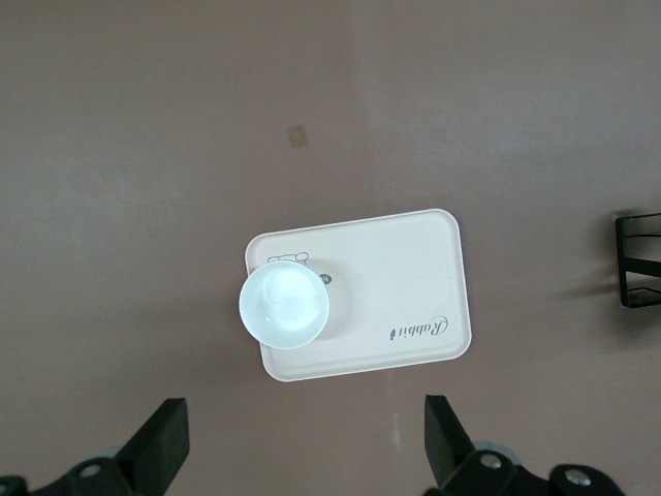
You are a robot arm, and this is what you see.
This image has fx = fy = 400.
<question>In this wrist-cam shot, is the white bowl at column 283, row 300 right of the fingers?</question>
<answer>no</answer>
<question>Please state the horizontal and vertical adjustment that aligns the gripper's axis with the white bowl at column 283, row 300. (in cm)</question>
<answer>left 6.1 centimetres, down 4.0 centimetres</answer>
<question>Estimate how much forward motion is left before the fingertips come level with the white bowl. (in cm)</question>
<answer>~40.0 centimetres</answer>
